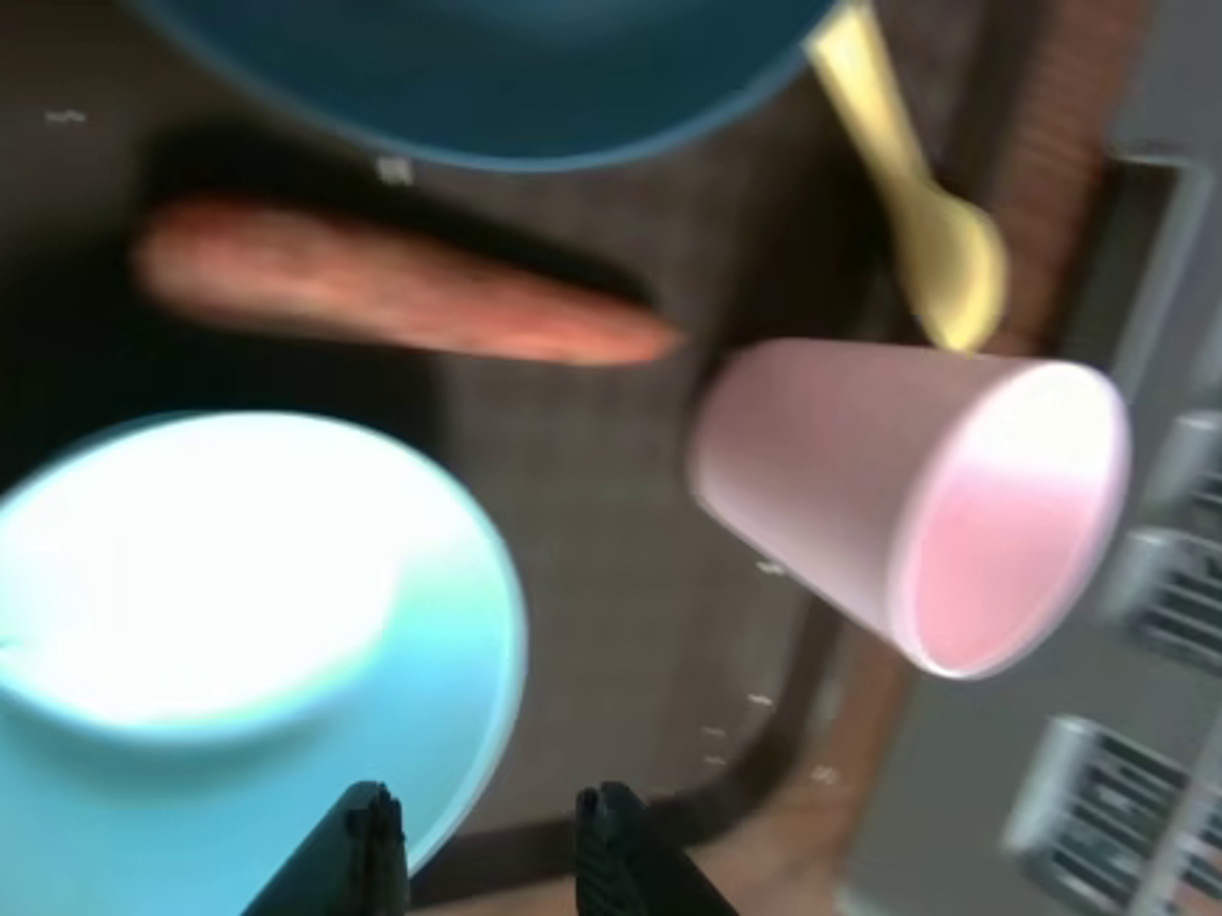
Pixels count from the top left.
Query: Please work out how wide the pink cup @ [911, 467] is. Give it in cm.
Result: 6.7
Query: Camera-to-pink cup @ [911, 467] range, in cm?
Result: 18.8
